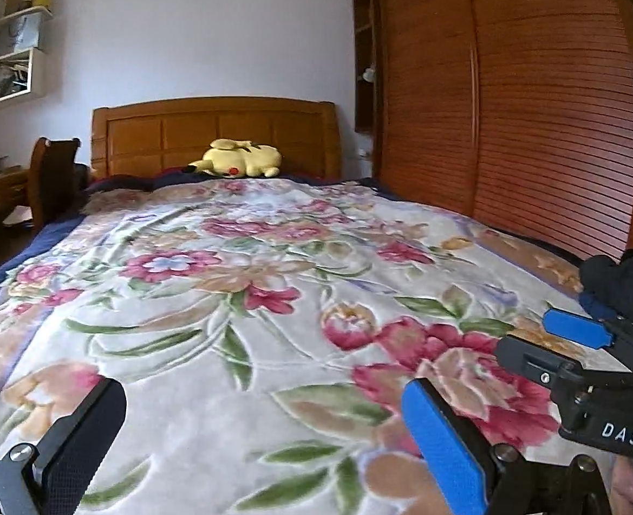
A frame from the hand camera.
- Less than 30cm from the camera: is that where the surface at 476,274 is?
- nope
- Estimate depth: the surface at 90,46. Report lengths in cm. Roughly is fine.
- 131cm
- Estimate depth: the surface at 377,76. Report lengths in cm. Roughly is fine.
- 157cm
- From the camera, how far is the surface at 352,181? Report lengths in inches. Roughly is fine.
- 70in
